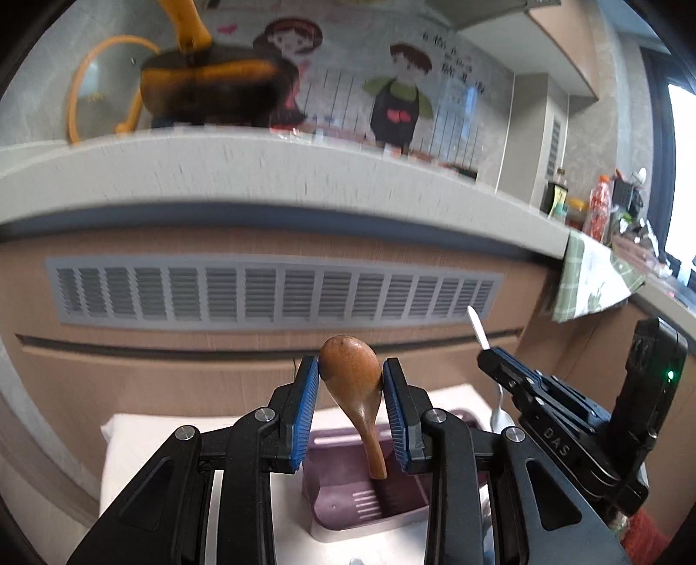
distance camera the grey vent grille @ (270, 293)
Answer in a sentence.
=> The distance between the lens and the grey vent grille @ (270, 293) is 250 millimeters.
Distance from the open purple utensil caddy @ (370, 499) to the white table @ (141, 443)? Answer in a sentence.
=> A string stretched from the white table @ (141, 443) to the open purple utensil caddy @ (370, 499) would measure 290 millimeters.
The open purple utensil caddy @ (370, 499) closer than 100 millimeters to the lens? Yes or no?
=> No.
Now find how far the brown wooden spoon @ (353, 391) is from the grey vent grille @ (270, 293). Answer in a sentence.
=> The segment joining the grey vent grille @ (270, 293) and the brown wooden spoon @ (353, 391) has a length of 167 millimeters.
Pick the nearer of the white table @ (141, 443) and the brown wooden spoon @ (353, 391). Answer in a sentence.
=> In the comparison between the white table @ (141, 443) and the brown wooden spoon @ (353, 391), the closer to the camera is the brown wooden spoon.
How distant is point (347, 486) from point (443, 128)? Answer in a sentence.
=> The actual distance between point (443, 128) and point (347, 486) is close to 1025 millimeters.
